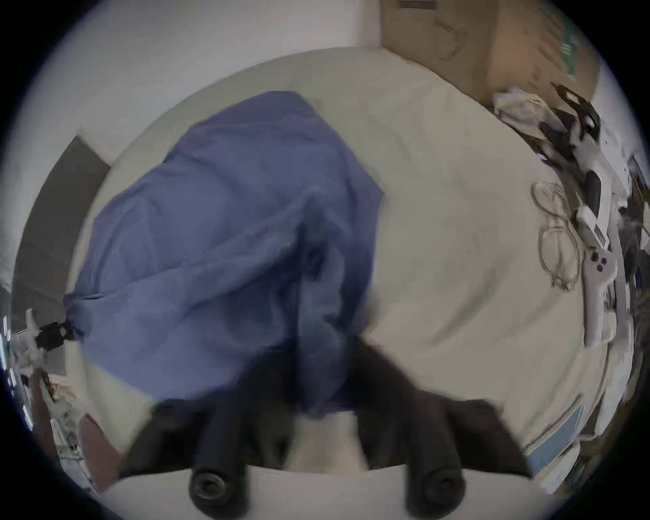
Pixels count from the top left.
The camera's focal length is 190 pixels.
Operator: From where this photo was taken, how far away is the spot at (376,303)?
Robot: Estimated at 114 millimetres.
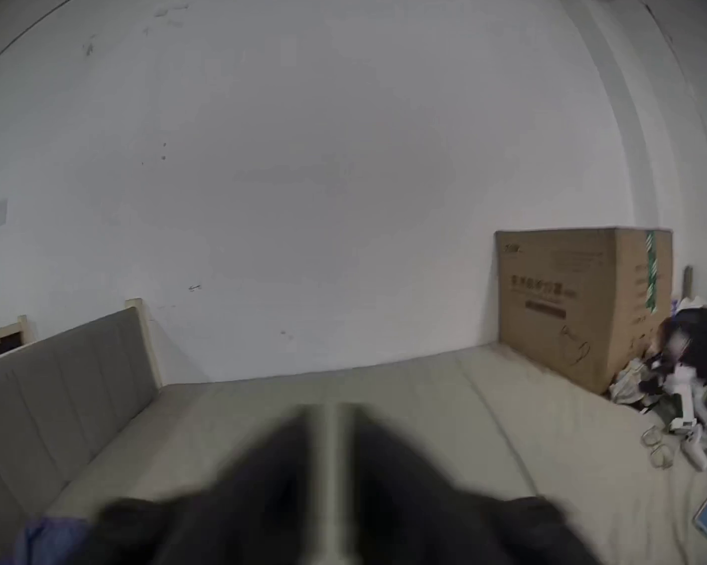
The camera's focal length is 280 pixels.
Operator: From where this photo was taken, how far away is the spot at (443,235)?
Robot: Estimated at 1093 millimetres.
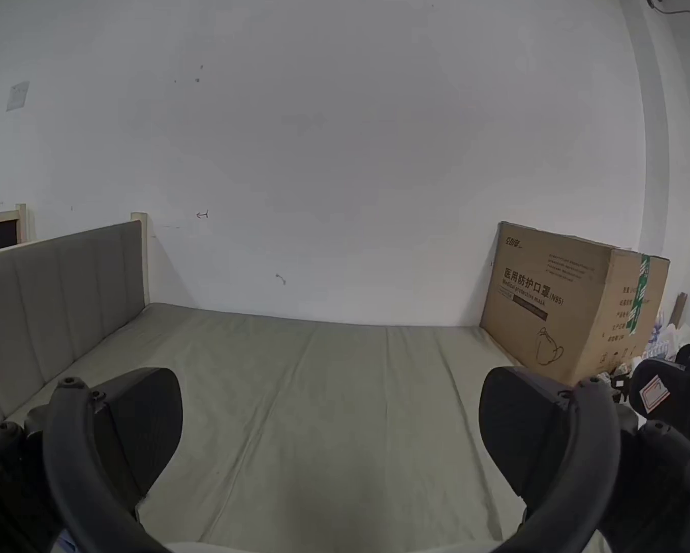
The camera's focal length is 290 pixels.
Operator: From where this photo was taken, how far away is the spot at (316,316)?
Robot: Estimated at 1171 millimetres.
